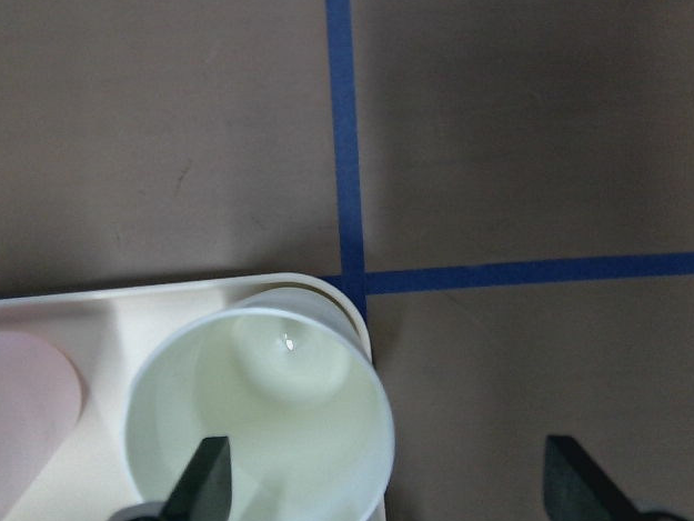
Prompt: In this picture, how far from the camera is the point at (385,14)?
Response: It's 8.2 inches away.

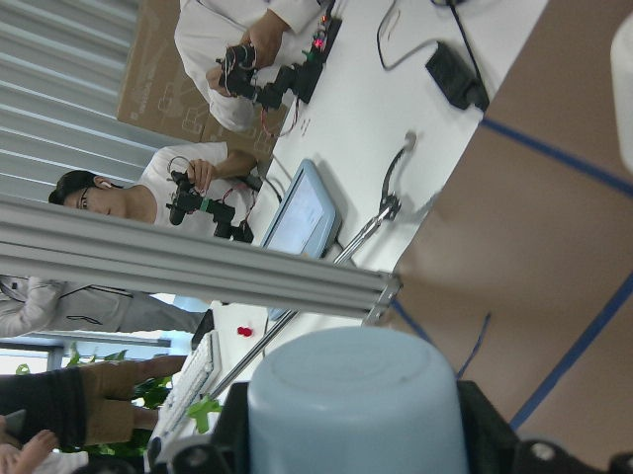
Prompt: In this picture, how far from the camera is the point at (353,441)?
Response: It's 4.1 inches away.

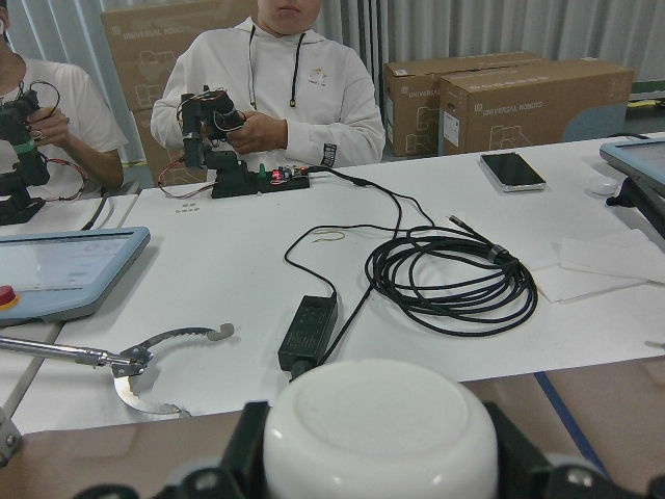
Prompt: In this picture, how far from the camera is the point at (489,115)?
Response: It's 95.6 inches away.

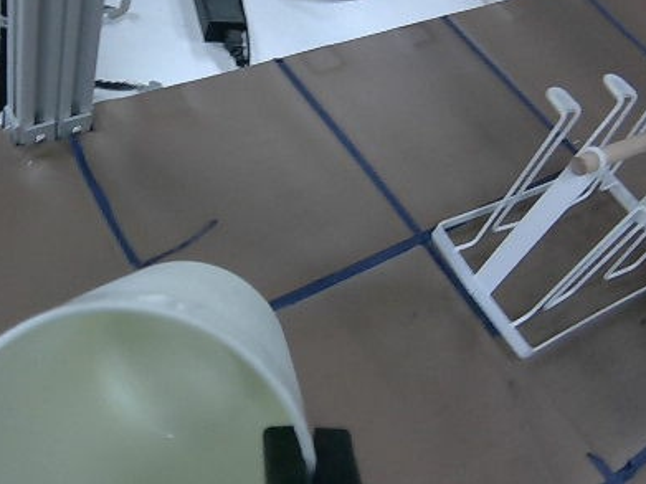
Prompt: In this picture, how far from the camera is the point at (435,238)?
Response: It's 27.1 inches away.

